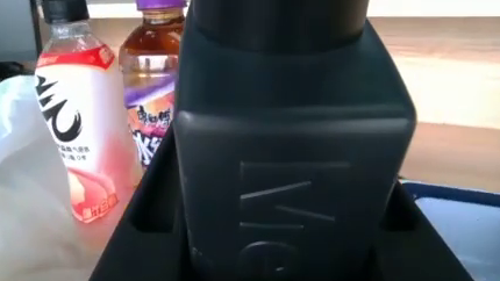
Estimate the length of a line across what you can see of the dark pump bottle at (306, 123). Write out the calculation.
True span ≈ 3.4 cm
Opposite edges: (173, 123), (414, 123)
Apparent span = 414 − 173 = 241 px
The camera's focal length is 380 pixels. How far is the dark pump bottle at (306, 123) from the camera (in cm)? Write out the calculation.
Depth = focal length × true span / apparent span = 380 × 3.4 / 241 = 5.4 cm
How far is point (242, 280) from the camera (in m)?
0.07
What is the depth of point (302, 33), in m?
0.06
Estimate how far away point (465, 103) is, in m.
0.49
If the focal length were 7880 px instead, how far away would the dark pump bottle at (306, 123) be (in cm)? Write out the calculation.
Depth = focal length × true span / apparent span = 7880 × 3.4 / 241 = 111.2 cm
